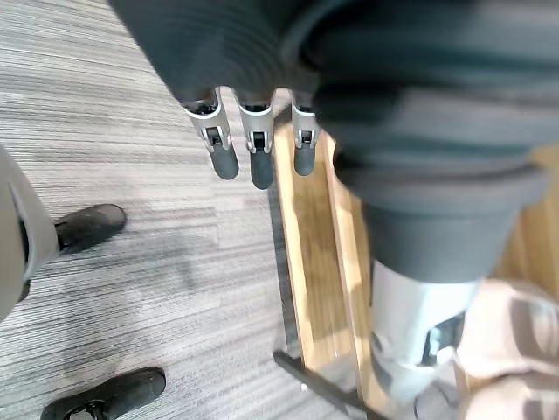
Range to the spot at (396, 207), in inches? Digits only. 3.1
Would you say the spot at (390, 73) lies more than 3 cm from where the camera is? yes
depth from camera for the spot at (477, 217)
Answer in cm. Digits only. 7.5
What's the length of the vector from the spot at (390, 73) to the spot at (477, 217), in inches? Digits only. 1.9
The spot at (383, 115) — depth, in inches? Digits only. 2.3
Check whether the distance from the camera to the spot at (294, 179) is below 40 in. yes
